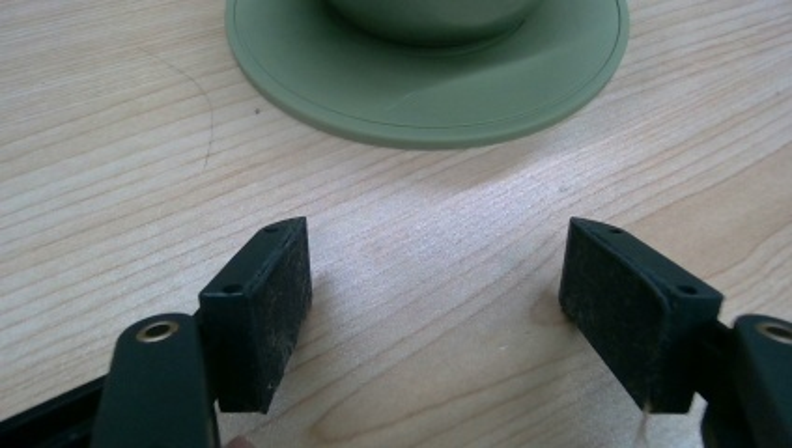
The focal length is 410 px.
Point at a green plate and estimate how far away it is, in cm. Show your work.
Position in the image: (389, 94)
Endpoints: (245, 73), (611, 73)
Apparent size = 611 − 245 = 366 px
Physical size ≈ 12.9 cm
Depth = focal length × physical size / apparent size = 410 × 12.9 / 366 = 14.5 cm
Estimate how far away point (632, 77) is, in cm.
14.6
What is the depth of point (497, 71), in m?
0.14
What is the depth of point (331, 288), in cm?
10.7
